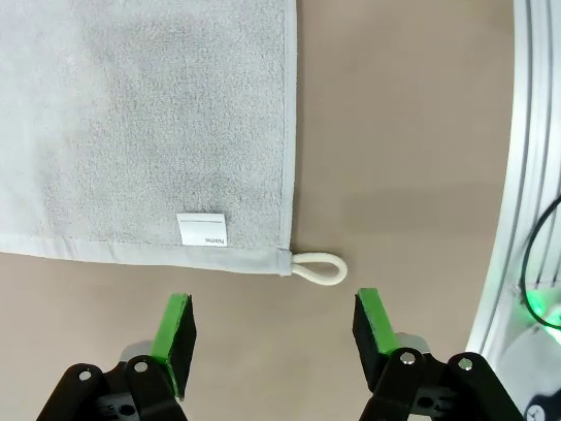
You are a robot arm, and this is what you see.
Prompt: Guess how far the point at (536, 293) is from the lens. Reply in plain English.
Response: In this image, the depth of the point at (536, 293) is roughly 0.396 m.

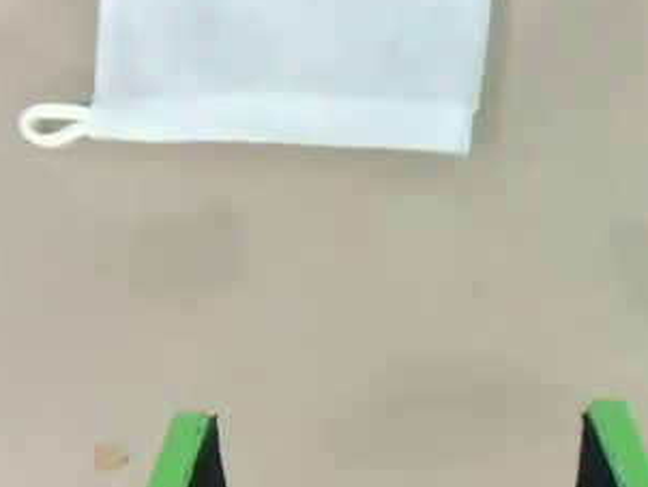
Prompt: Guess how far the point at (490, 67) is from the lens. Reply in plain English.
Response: In this image, the depth of the point at (490, 67) is roughly 0.339 m.

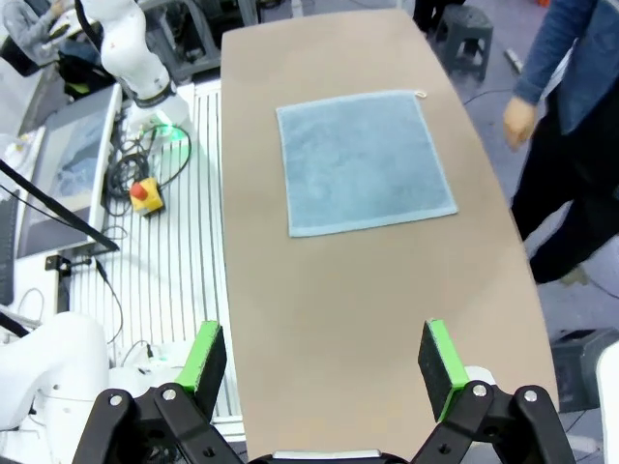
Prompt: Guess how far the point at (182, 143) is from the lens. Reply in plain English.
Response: In this image, the depth of the point at (182, 143) is roughly 0.973 m.

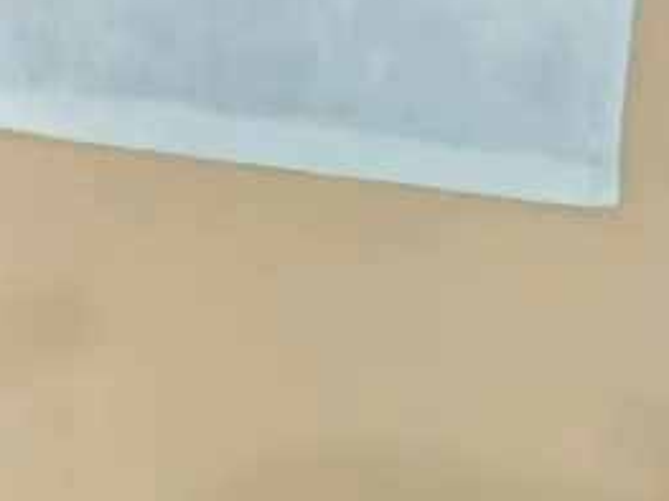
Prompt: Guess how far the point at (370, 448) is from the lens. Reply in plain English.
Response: In this image, the depth of the point at (370, 448) is roughly 0.400 m.

